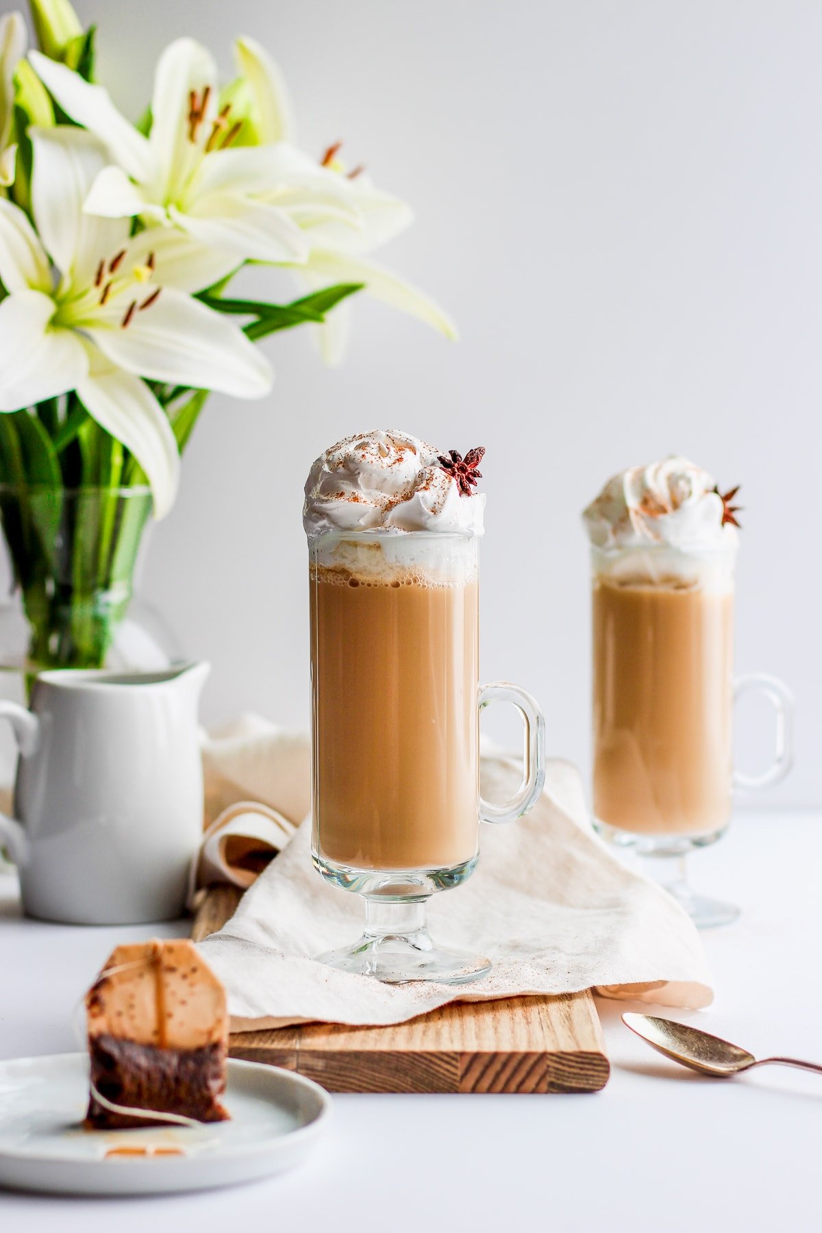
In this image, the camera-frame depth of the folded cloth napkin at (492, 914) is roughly 761 mm.
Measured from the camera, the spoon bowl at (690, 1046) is 631 mm away.
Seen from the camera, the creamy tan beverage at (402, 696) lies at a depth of 679 mm.
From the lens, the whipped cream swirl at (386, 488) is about 667 mm away.
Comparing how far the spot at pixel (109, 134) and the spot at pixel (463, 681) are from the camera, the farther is the spot at pixel (109, 134).
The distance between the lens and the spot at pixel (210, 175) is 862 mm.
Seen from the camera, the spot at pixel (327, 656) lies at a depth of 689 mm.
